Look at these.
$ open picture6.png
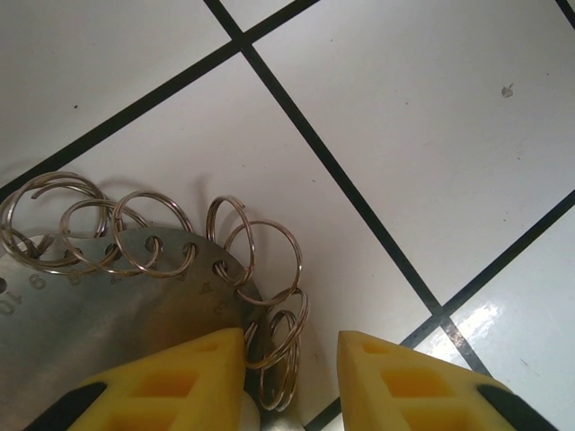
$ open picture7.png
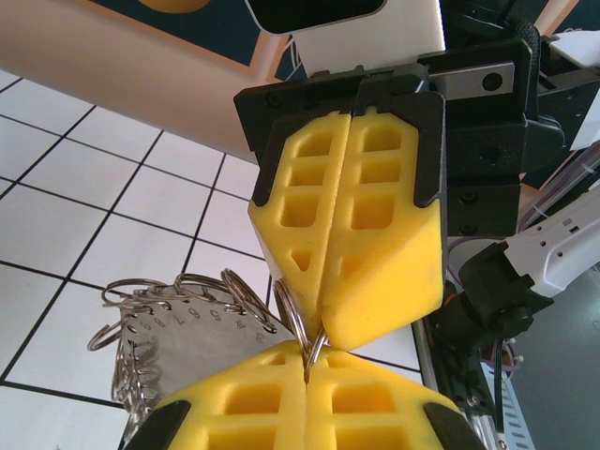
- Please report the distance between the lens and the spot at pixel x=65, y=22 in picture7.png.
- roughly 54.6 centimeters
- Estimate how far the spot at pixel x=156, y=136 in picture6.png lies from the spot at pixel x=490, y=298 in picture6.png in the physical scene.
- roughly 11.0 centimeters
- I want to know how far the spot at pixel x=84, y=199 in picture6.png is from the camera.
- roughly 9.3 centimeters
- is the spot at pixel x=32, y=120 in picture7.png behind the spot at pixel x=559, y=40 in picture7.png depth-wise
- yes
